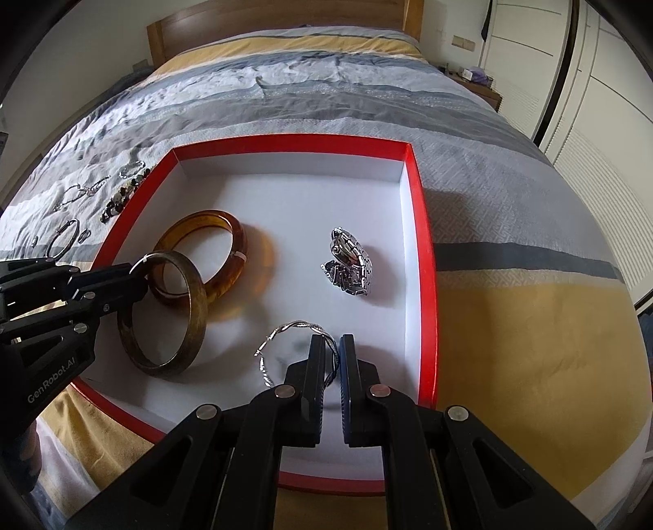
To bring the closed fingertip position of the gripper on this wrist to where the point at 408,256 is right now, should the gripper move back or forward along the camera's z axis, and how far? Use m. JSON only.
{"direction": "forward", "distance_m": 0.020}

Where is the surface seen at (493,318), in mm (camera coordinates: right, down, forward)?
(96, 24, 127)

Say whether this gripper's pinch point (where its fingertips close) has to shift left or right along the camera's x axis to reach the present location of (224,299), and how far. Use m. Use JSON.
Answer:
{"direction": "left", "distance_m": 0.065}

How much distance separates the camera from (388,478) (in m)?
0.044

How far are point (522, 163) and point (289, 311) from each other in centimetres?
33.9

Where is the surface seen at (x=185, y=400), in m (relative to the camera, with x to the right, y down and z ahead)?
(-0.079, 0.067, 0.108)

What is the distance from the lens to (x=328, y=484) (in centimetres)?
6.9

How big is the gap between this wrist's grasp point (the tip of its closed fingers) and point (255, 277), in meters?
0.063

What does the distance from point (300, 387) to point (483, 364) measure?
0.099m

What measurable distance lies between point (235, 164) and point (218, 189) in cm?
2.6

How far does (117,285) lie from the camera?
111 mm

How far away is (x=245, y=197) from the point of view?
182 millimetres

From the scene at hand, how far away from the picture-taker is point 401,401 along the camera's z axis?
0.069m

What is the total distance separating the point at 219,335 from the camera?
128 millimetres

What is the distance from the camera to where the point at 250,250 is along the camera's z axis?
15.7 cm

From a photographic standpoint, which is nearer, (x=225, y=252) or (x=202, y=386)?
(x=202, y=386)

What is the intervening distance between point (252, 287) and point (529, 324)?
176 mm

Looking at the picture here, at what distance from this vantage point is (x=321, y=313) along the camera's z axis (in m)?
0.137

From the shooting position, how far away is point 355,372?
0.288 feet

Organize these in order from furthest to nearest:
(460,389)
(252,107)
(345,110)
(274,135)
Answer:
(252,107) > (345,110) > (274,135) > (460,389)

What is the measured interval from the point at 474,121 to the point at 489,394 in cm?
40.2

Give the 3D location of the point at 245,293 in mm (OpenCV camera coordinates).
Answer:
(-51, 9, 142)

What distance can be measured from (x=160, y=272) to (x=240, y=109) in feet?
0.955

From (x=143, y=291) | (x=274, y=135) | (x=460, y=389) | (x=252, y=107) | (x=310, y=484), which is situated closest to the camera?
(x=310, y=484)

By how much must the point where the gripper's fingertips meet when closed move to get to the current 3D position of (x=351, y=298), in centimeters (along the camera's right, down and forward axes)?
(0.9, -2.5, 1.2)

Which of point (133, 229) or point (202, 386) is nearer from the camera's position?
point (202, 386)

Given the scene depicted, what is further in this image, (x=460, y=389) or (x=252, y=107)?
(x=252, y=107)
